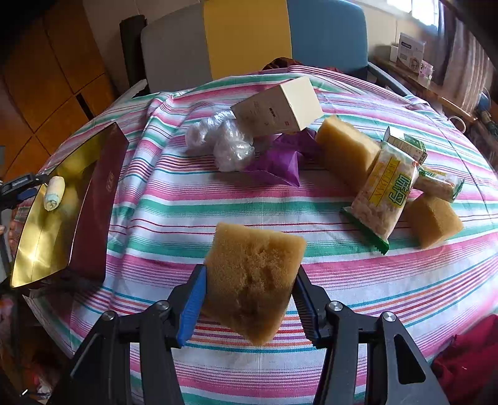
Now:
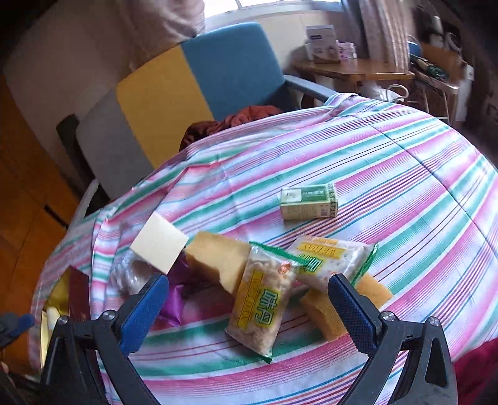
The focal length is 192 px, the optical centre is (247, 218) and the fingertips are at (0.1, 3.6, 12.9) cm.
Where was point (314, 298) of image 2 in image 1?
[428, 199]
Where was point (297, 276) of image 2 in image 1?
[417, 178]
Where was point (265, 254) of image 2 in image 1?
[397, 150]
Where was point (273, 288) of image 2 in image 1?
[407, 175]
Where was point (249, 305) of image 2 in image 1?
[385, 184]
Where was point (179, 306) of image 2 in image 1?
[297, 173]
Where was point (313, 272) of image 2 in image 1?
[430, 178]
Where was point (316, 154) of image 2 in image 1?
[402, 123]
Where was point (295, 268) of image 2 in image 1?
[419, 169]
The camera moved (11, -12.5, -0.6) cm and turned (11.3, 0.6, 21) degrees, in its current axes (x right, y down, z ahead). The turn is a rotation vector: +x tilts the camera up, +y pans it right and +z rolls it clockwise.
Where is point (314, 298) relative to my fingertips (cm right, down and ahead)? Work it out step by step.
In image 1: (428, 199)
Lens distortion: too large to triangulate
Estimated depth ≈ 14.5 cm
Right of the camera ≈ 5.6 cm
Down from the camera ≈ 6.8 cm
From the fingertips = (right, down, depth) - fingertips = (5.6, 6.8, 14.5) - (0.1, 3.6, 12.9) = (5.5, 3.2, 1.6) cm
Would closing now pinch that exact spot? no
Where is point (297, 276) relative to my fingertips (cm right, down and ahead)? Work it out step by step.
In image 1: (417, 178)
Lens distortion: too large to triangulate
Estimated depth ≈ 15.7 cm
Right of the camera ≈ 4.3 cm
Down from the camera ≈ 5.1 cm
From the fingertips = (right, down, depth) - fingertips = (4.3, 5.1, 15.7) - (0.1, 3.6, 12.9) = (4.2, 1.5, 2.8) cm
Would closing now pinch that exact spot? no
